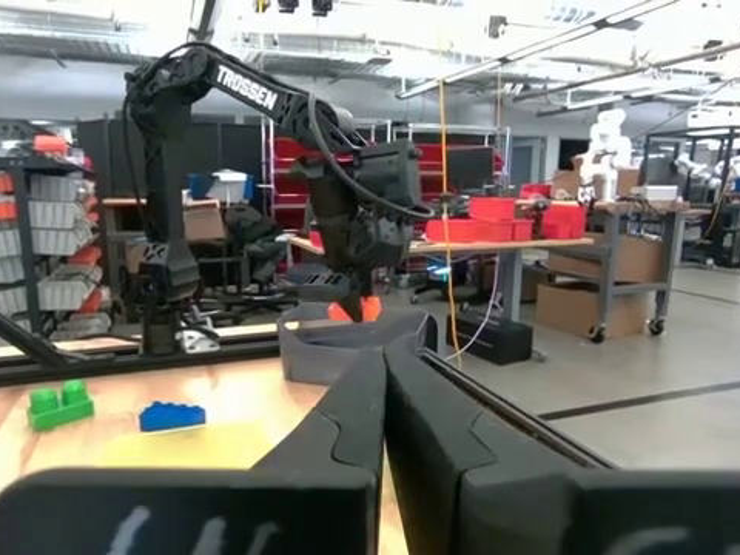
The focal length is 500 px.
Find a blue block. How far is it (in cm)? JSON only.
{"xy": [165, 415], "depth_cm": 52.7}
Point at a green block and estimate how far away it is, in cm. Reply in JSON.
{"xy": [53, 410], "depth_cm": 54.5}
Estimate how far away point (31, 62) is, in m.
4.640
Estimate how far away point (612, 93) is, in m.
5.208
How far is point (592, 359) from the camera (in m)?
3.061
